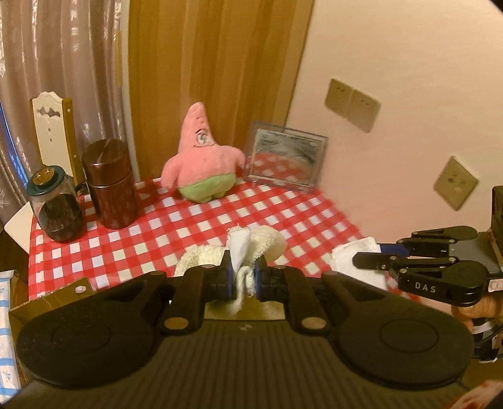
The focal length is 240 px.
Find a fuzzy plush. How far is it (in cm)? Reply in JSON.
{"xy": [203, 168], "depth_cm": 54.3}
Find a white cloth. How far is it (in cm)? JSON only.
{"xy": [341, 261], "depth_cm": 23.9}
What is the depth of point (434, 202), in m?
0.398
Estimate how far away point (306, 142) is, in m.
0.629
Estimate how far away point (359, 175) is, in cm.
58.2
